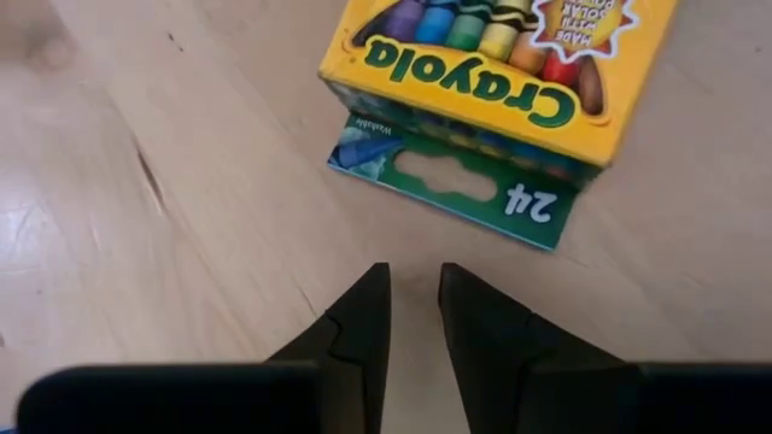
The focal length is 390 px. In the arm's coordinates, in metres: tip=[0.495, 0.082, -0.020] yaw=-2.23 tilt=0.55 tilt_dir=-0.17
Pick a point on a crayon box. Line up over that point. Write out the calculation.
Crayon box: pixel (483, 84)
Where the gripper would land: (422, 281)
Offset right in the picture ≈ 0.019 m
Offset up in the picture ≈ 0.039 m
Picture right, in the arm's axes = (cos(yaw), sin(yaw)) = (cos(-2.23), sin(-2.23)) = (-0.612, -0.790)
Picture up, in the arm's axes = (-sin(yaw), cos(yaw)) = (0.790, -0.612)
Move = offset right * picture right + offset up * picture up = 0.019 * (-0.612, -0.790) + 0.039 * (0.790, -0.612) = (0.019, -0.039) m
New position = tip + move = (0.495, 0.082) + (0.019, -0.039) = (0.514, 0.043) m
Distance to move = sqrt(0.019^2 + (-0.039)^2) = 0.043 m
Already lined up (within 0.02 m)? 0.043 >= 0.02, so no
